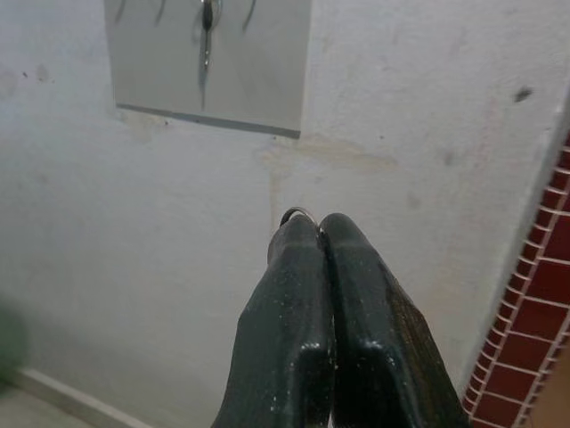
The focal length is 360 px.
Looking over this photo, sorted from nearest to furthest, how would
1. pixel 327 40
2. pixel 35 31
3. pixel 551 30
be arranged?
pixel 551 30 < pixel 327 40 < pixel 35 31

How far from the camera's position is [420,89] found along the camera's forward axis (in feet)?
1.257

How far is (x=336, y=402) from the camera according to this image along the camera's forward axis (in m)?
0.062

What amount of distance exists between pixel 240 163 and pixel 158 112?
14.1cm

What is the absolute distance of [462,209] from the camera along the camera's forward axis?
41.1cm

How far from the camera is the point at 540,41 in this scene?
333 millimetres

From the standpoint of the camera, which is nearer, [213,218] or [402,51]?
[402,51]

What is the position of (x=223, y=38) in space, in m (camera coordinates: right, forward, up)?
(-0.072, 0.434, 0.203)

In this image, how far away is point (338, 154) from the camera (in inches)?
17.36

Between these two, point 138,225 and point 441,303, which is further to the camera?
point 138,225

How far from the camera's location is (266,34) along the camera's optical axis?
1.360ft

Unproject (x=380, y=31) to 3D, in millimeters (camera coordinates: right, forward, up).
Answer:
(103, 376, 184)

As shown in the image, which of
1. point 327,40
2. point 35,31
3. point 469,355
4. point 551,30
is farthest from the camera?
point 35,31

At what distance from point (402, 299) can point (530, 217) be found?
0.399m

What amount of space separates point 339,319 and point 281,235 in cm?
2.9

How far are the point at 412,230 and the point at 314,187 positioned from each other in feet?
0.434

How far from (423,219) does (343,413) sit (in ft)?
1.326

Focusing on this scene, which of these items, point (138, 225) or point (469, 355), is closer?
point (469, 355)

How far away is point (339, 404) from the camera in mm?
61

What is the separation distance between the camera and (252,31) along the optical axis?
0.419 metres

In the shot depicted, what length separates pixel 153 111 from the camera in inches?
20.42

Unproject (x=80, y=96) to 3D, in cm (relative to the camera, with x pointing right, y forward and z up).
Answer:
(-31.6, 56.5, 17.4)
